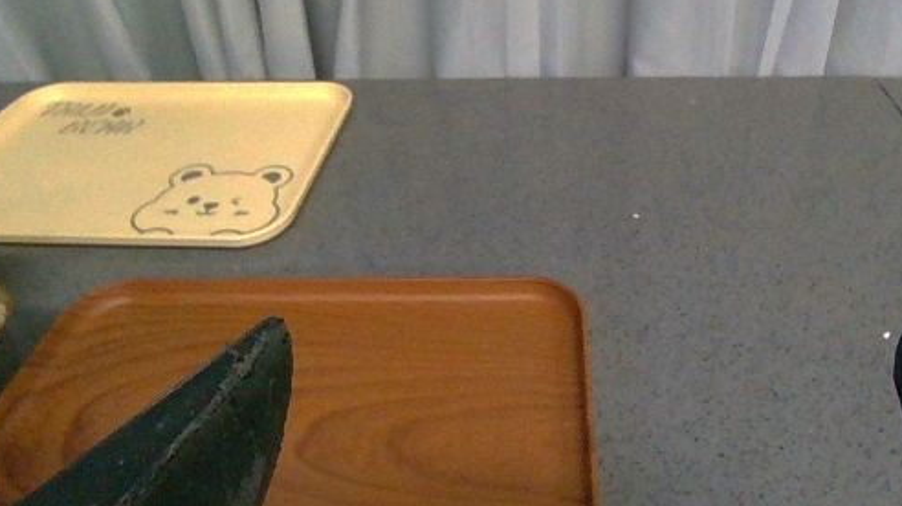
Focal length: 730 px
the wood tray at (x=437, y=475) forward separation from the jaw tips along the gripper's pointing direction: 15.2 cm
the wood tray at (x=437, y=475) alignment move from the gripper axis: 5.4 cm left / 22.6 cm down
